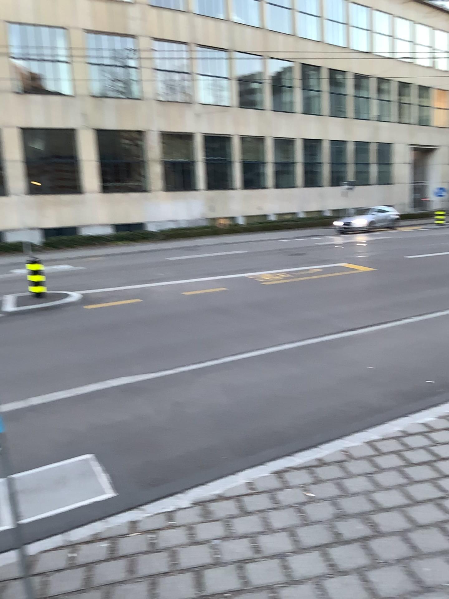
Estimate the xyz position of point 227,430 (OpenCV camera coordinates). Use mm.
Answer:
(25, 1045, 3770)

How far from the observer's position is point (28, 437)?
154 inches

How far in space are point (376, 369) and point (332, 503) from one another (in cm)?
234

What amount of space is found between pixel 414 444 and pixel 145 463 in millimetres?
1792

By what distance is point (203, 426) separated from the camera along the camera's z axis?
389 centimetres

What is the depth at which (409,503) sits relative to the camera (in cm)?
262

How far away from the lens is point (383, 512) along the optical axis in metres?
2.57

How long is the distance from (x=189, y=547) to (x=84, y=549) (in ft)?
1.76

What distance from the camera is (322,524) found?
253 cm

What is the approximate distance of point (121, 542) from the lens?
252 centimetres

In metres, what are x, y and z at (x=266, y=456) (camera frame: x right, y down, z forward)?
(0.29, 1.09, 3.30)

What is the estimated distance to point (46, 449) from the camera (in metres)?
3.68

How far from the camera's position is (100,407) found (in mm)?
4477

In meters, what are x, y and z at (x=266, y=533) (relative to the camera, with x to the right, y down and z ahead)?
(0.22, 1.21, 2.49)

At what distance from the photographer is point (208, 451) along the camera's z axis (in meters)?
3.44
